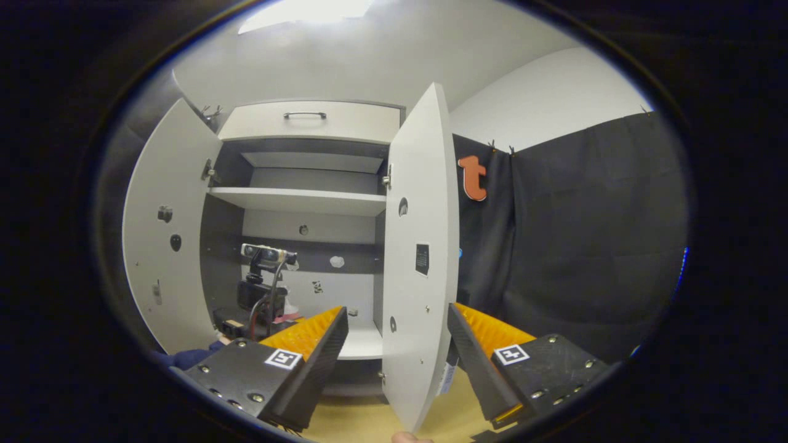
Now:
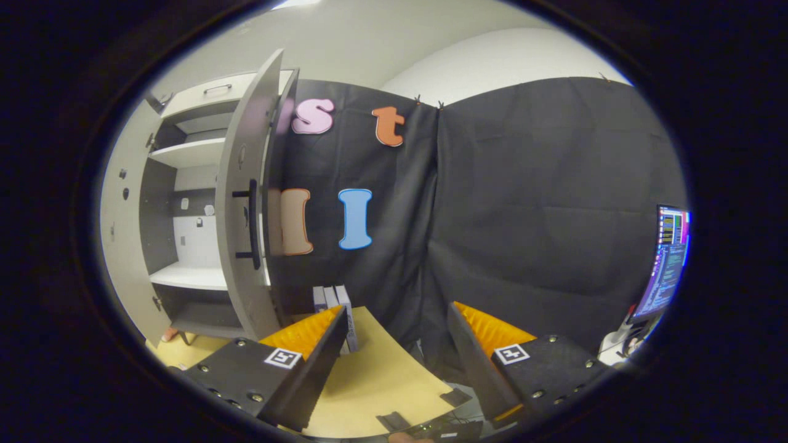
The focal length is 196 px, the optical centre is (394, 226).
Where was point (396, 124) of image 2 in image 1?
[480, 176]
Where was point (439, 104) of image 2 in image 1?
[511, 150]
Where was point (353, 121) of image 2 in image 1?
hidden
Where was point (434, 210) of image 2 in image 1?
[513, 262]
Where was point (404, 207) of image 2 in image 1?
[490, 262]
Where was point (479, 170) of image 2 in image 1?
[557, 223]
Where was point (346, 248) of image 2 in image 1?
hidden
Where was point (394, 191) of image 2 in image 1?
[480, 247]
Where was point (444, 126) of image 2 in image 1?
[518, 174]
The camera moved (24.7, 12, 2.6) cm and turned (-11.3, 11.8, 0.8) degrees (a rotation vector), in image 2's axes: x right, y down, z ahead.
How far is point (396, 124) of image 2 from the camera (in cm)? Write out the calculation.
Match in image 1: (480, 176)
Lens distortion: too large to triangulate
Estimated depth ≈ 95.0 cm
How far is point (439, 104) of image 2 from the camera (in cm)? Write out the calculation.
Match in image 1: (511, 150)
Lens distortion: too large to triangulate
Estimated depth ≈ 106.3 cm
